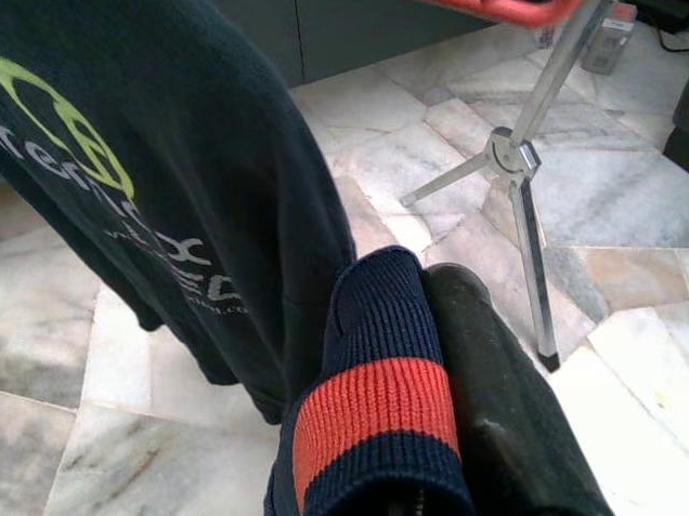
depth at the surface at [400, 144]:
107.3 cm.
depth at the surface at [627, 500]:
65.4 cm.
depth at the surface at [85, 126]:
16.5 cm.
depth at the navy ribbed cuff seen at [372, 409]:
5.7 cm.
